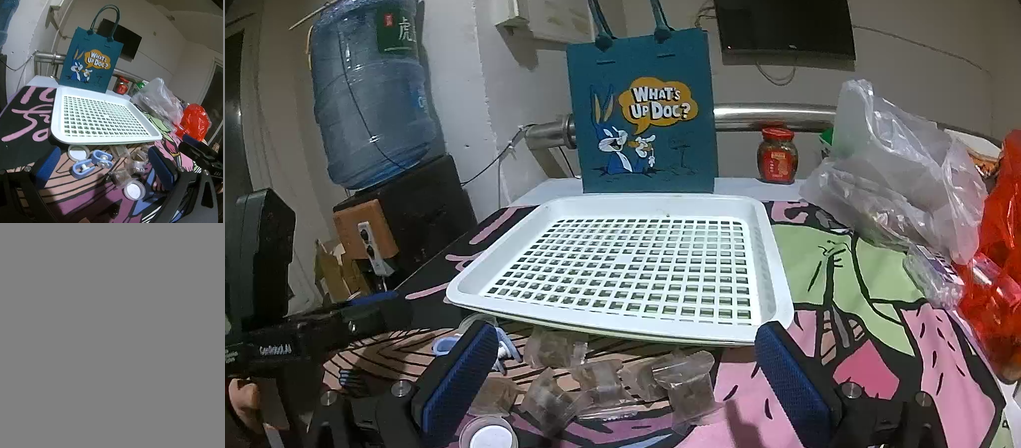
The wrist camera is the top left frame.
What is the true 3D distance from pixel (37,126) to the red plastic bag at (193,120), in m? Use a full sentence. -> The red plastic bag at (193,120) lies at a distance from pixel (37,126) of about 0.638 metres.
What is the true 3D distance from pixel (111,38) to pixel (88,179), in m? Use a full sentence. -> Pixel (88,179) lies at a distance from pixel (111,38) of about 0.563 metres.
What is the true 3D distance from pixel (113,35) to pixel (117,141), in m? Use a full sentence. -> Pixel (117,141) lies at a distance from pixel (113,35) of about 1.696 metres.
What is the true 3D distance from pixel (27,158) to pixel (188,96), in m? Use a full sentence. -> Pixel (188,96) lies at a distance from pixel (27,158) of about 2.684 metres.
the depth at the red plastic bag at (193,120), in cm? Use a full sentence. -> The red plastic bag at (193,120) sits 42.7 centimetres from the camera.
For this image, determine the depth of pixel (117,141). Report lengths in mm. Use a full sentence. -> From the viewpoint of this photo, pixel (117,141) is 208 millimetres away.
